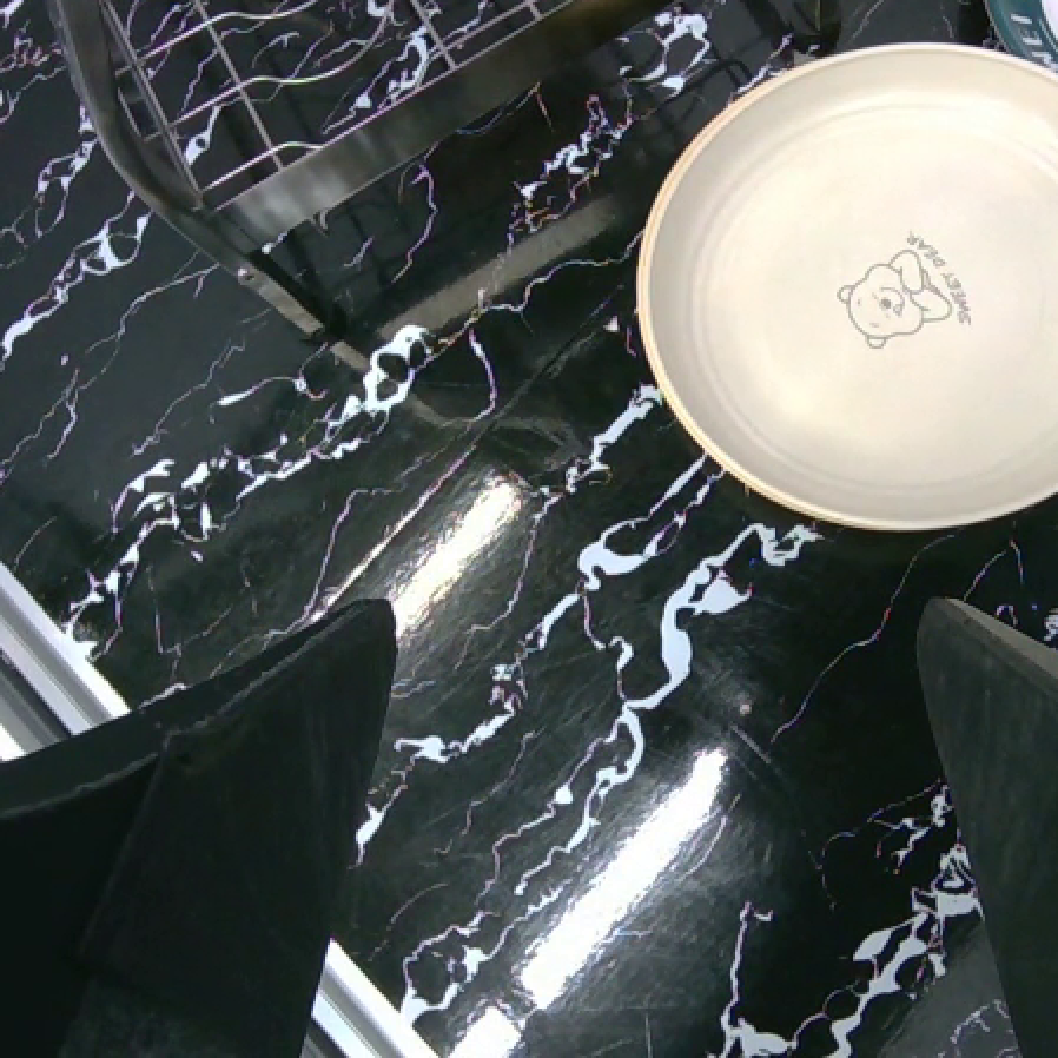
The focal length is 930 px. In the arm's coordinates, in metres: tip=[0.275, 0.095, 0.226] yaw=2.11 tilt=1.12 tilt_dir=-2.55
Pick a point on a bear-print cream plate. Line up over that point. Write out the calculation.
Bear-print cream plate: at (915, 258)
Where the gripper would land: (720, 686)
Offset right in the image ≈ 0.082 m
Offset up in the image ≈ 0.165 m
Image right, in the arm's axes = (cos(yaw), sin(yaw)) = (cos(2.11), sin(2.11)) = (-0.513, 0.858)
Image up, in the arm's axes = (-sin(yaw), cos(yaw)) = (-0.858, -0.513)
Move = offset right × image right + offset up × image up = 0.082 × (-0.513, 0.858) + 0.165 × (-0.858, -0.513) = (-0.184, -0.014) m
Target = tip + move = (0.275, 0.095) + (-0.184, -0.014) = (0.091, 0.081) m
Length of the move = √((-0.184)² + (-0.014)²) = 0.185 m
Lined up already (within 0.02 m)? 0.185 ≥ 0.02, so no
